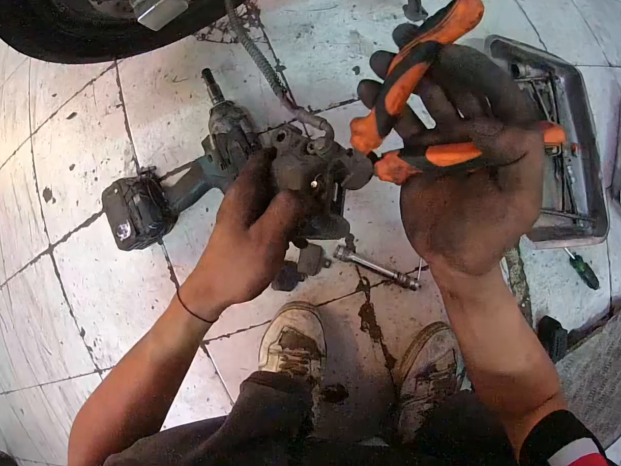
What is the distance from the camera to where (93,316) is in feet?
1.709

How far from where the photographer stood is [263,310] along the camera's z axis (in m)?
0.503

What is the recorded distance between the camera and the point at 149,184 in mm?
442

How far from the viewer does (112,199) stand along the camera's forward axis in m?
0.430

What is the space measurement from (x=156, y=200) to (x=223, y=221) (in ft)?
0.903

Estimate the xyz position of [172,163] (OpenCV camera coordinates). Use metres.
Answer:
(-0.239, -0.126, 0.502)

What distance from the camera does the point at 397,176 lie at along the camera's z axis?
0.186 m

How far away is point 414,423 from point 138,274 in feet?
1.827

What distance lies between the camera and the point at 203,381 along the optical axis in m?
0.518

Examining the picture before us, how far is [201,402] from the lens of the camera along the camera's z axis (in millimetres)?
523

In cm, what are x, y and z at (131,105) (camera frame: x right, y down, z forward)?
(-33.9, -25.5, 49.7)

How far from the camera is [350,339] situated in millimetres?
506

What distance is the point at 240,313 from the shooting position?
50.4cm

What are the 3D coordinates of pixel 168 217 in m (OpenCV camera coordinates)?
(-0.221, -0.028, 0.453)
